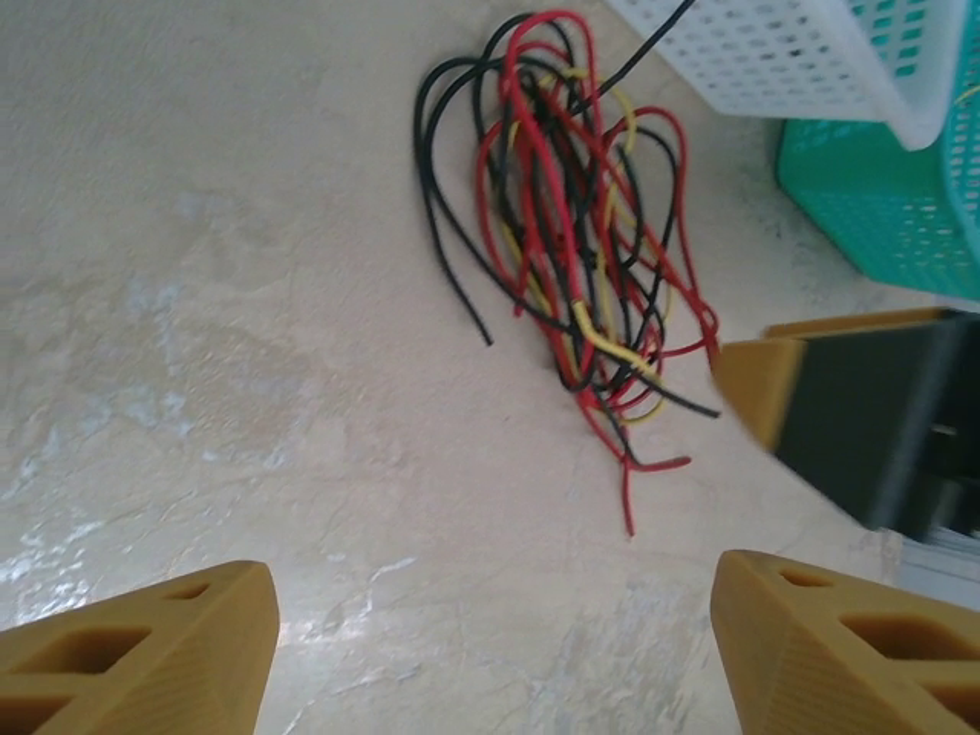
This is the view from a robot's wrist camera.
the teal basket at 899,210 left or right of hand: Right.
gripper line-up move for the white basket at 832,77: 15.4 cm right, 7.1 cm up.
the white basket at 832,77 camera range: 26.5 cm.
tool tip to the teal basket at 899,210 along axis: 28.7 cm.
